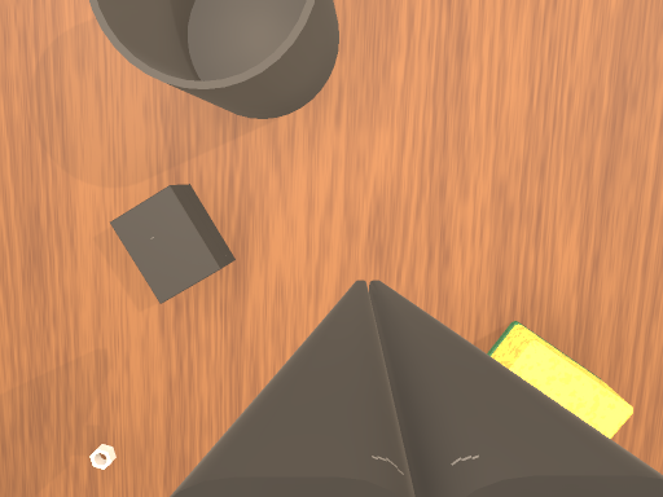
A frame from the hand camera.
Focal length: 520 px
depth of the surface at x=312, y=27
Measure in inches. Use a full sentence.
Measured from the camera, the surface at x=312, y=27 is 8.0 inches away.
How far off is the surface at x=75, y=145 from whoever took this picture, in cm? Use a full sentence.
The camera sees the surface at x=75, y=145 at a depth of 31.1 centimetres.
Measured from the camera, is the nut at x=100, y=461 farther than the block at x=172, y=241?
Yes
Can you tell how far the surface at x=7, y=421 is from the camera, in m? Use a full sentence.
The surface at x=7, y=421 appears at a camera distance of 0.341 metres.
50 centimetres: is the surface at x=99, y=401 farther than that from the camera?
No
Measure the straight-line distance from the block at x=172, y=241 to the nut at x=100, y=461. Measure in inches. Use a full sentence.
Going straight from the block at x=172, y=241 to the nut at x=100, y=461 covers 6.5 inches.
